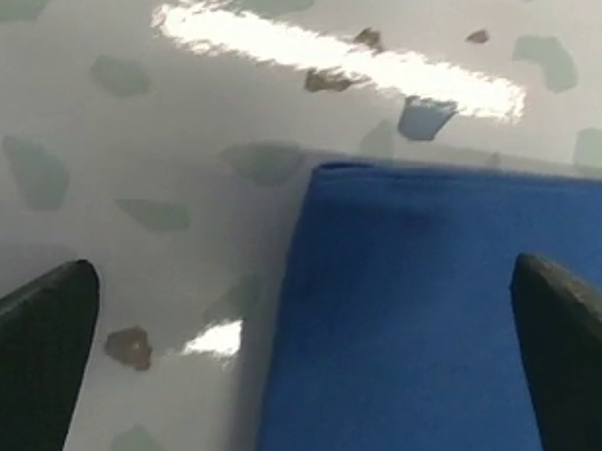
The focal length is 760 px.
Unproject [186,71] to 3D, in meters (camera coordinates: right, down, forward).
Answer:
(-0.023, -0.031, 0.151)

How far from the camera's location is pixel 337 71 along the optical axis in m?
0.16

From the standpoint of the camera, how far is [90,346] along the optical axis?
15.0 centimetres

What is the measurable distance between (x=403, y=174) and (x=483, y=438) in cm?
7.3

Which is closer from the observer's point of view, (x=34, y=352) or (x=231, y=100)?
(x=34, y=352)

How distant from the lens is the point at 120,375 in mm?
164

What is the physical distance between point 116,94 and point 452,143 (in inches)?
2.95

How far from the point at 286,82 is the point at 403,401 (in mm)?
81

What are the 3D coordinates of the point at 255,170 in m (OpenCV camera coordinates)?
(-0.010, -0.012, 0.161)

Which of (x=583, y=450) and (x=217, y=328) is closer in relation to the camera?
(x=583, y=450)

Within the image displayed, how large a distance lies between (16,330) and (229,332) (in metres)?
0.06

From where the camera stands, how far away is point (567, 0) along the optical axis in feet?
0.56

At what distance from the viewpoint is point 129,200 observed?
155mm

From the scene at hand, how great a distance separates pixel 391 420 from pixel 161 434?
53 millimetres

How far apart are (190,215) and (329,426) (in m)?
0.06

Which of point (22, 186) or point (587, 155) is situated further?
point (587, 155)

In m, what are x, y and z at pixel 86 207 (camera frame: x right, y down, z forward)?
(-0.042, -0.004, 0.153)

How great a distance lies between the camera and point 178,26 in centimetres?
14.8

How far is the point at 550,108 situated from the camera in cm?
17.8

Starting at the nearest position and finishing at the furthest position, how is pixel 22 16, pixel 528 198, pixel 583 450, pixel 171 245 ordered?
pixel 583 450, pixel 22 16, pixel 171 245, pixel 528 198

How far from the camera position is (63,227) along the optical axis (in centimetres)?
15.3

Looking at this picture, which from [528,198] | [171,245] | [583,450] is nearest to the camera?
[583,450]

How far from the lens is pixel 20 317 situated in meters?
0.12
